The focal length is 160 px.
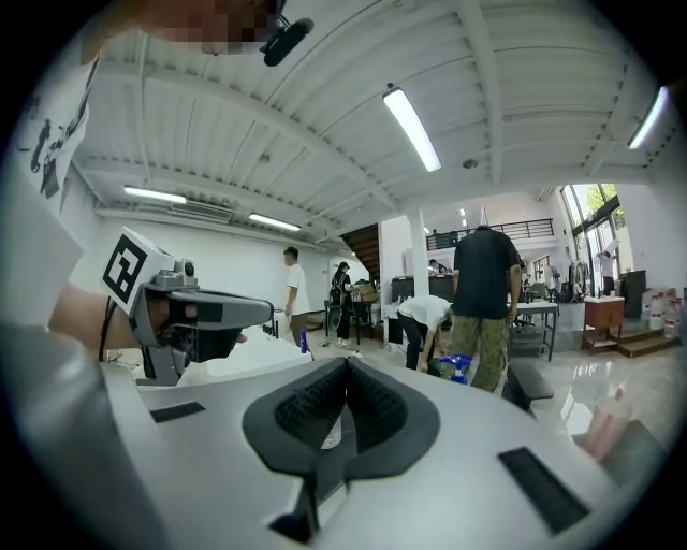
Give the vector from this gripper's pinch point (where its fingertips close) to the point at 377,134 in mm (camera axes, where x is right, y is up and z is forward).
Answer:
(413, 1896, 1587)

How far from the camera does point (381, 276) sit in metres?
3.752

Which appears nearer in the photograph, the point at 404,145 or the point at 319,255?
the point at 404,145

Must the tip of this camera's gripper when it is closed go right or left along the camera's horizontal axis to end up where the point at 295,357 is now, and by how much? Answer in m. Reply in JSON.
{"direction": "left", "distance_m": 0.400}

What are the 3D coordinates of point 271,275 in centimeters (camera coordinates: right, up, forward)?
(-234.6, 4.0, 482.2)

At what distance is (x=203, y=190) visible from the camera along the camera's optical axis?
2216 mm

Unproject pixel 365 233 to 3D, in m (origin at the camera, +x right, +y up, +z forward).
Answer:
(0.569, 1.257, 4.621)

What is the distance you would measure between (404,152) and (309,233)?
3856 millimetres

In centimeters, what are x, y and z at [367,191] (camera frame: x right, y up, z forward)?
(38.8, 152.6, 270.6)

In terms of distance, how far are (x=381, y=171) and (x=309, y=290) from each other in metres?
4.502

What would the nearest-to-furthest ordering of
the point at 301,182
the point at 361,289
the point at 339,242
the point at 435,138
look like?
1. the point at 435,138
2. the point at 301,182
3. the point at 361,289
4. the point at 339,242

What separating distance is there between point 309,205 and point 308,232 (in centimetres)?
150.2

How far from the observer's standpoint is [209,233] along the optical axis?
140.87 inches

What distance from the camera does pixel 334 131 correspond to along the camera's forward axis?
1659 millimetres

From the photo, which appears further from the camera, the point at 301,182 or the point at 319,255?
the point at 319,255

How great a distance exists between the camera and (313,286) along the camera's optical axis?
592.8 centimetres

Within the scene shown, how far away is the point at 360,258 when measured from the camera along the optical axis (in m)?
5.334

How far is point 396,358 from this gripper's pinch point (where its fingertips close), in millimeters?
2886

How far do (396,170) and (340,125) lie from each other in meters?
1.216

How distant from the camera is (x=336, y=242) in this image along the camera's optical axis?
585.9 cm

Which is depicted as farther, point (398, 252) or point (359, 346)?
point (398, 252)

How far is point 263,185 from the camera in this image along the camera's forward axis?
266.8 cm

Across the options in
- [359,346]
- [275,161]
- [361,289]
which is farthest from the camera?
[361,289]

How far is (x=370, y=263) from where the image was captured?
5.249 m

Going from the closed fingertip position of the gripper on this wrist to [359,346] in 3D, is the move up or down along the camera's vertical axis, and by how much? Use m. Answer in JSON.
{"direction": "down", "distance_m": 1.384}

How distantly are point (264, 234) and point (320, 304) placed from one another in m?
3.194

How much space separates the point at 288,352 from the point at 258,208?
133.88 inches
